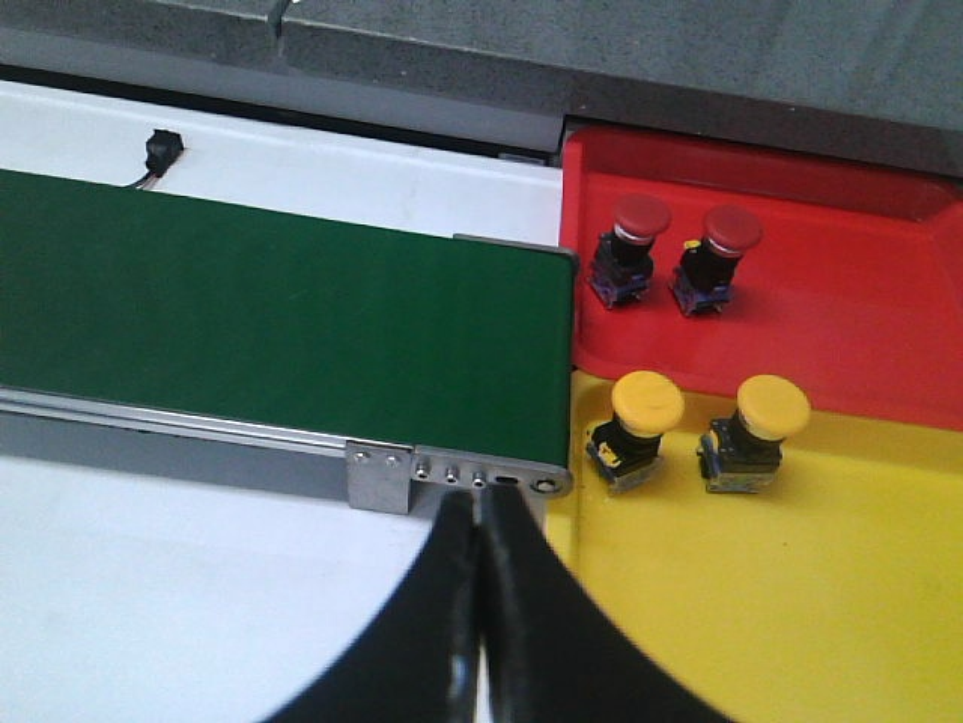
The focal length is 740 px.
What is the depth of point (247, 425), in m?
0.362
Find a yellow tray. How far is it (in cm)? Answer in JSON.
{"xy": [801, 601], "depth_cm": 40.1}
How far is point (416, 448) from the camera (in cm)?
36.2
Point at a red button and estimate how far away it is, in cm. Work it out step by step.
Location: (643, 217)
Edge pixels: (614, 216), (670, 216)
Size in pixels = 670 − 614 = 56 px
True size ≈ 3.5 cm
Depth = focal length × true size / size in pixels = 740 × 3.5 / 56 = 46.2 cm
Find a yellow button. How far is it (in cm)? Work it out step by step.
Location: (647, 399)
Edge pixels: (632, 372), (663, 432)
Size in pixels = √((663 − 632)² + (432 − 372)²) = 68 px
True size ≈ 3.6 cm
Depth = focal length × true size / size in pixels = 740 × 3.6 / 68 = 39.2 cm
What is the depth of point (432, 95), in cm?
58.0
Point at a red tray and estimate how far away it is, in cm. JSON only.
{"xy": [847, 305], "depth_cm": 54.4}
